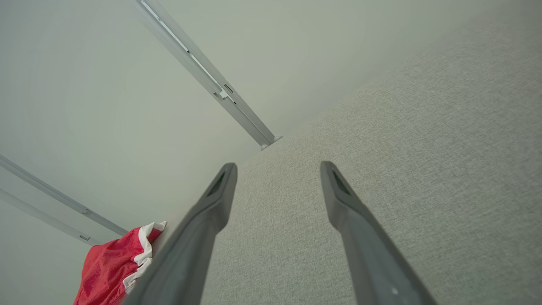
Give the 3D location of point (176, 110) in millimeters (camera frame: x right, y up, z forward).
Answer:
(-334, 151, 746)

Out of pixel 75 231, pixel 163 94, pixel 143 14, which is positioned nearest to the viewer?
pixel 143 14

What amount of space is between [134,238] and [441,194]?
0.559 meters

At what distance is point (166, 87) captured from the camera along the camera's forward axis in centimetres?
70.0

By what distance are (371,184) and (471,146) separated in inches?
3.79

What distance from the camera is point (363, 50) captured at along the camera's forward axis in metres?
0.619

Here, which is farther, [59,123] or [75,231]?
[75,231]

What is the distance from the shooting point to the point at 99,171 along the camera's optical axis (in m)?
0.914

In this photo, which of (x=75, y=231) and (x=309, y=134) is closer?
(x=309, y=134)

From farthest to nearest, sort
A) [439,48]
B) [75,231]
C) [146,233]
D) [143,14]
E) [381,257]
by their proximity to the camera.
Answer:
[75,231] → [143,14] → [146,233] → [439,48] → [381,257]

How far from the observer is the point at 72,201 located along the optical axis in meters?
1.015

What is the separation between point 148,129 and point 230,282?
0.721 metres

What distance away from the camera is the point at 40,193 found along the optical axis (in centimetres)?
90.3

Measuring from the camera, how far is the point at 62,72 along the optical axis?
2.191 ft

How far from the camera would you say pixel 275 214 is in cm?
28.8

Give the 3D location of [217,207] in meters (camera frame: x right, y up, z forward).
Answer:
(-0.020, -0.021, 0.080)

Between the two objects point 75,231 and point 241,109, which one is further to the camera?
point 75,231

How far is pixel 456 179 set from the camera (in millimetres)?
178

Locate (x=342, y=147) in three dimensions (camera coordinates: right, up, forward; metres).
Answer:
(0.104, 0.007, 0.298)

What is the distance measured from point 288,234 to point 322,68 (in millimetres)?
560

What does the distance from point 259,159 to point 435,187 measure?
328 mm

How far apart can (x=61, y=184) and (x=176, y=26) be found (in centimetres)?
97.4

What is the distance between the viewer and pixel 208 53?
637 millimetres
